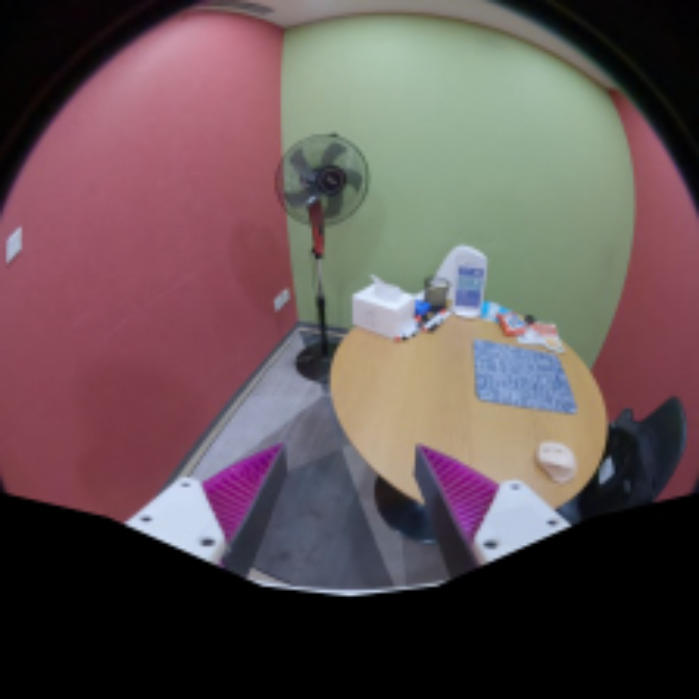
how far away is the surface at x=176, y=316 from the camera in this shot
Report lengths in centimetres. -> 100.8
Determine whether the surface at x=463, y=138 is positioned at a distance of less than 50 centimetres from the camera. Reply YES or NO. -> NO
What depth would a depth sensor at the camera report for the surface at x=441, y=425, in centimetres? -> 51.1
